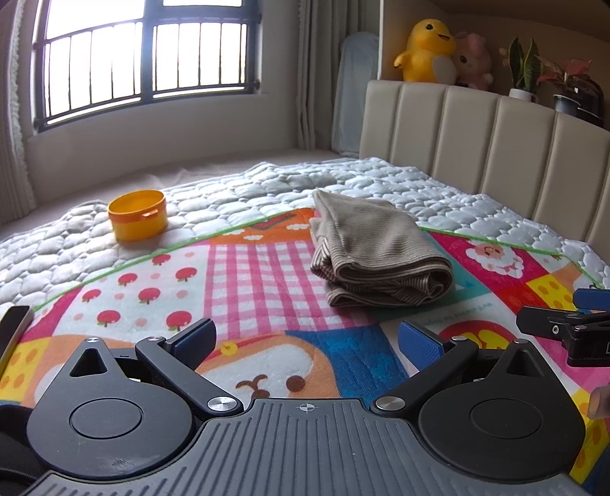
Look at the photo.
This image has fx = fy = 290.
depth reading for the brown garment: 32 centimetres
